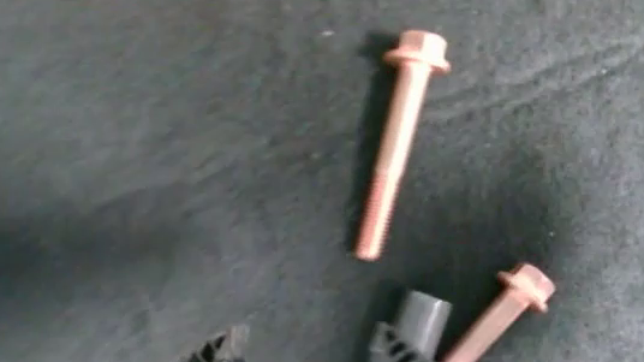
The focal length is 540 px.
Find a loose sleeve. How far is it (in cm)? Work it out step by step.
Position in the image: (423, 318)
Edges: (397, 314), (443, 332)
Span in the image = √((443 − 397)² + (332 − 314)²) = 49 px
True span ≈ 1.6 cm
Distance = focal length × true span ÷ span in the image = 540 × 1.6 ÷ 49 = 17.6 cm
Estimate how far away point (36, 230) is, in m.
0.17
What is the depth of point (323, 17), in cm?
17.3
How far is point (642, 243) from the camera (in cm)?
18.6
